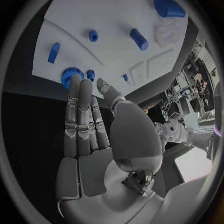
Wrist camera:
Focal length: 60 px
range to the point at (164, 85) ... 38 cm.
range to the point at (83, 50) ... 9 cm.
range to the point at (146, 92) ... 41 cm.
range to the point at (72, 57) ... 10 cm.
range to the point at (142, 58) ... 14 cm.
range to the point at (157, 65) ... 17 cm.
